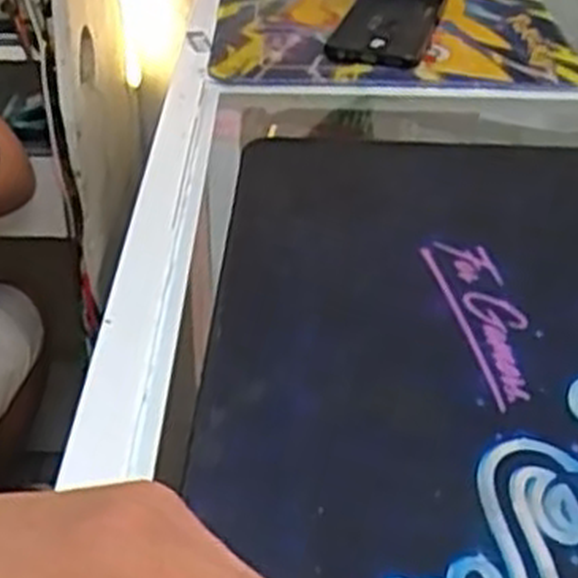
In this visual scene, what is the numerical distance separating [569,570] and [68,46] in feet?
3.208

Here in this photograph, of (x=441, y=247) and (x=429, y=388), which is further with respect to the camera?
(x=441, y=247)

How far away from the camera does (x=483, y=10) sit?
86.8cm

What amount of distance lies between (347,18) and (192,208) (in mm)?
319

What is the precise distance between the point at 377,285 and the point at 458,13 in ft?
1.421

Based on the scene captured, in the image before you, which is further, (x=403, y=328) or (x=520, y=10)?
(x=520, y=10)

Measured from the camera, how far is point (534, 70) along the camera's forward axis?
761mm

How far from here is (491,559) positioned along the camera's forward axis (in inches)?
14.64

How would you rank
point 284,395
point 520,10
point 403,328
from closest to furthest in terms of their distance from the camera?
point 284,395 → point 403,328 → point 520,10

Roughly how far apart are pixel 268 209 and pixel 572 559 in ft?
0.906

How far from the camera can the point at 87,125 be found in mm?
1304

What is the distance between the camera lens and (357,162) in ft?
2.056

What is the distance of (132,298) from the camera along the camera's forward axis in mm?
506

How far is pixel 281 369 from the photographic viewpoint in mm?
456

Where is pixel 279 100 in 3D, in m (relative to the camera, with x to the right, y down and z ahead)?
(-0.007, -0.140, 0.728)

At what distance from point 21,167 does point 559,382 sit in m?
0.852

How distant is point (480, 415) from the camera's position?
43.9 cm

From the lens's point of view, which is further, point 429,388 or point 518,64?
point 518,64

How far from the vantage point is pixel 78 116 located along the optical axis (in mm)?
1226

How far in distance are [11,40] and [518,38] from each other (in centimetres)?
89.6

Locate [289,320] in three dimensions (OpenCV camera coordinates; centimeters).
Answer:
(0.0, 1.6, 48.8)

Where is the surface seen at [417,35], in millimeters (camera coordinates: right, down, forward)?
(106, -208, 804)

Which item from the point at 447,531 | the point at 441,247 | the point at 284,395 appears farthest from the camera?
the point at 441,247
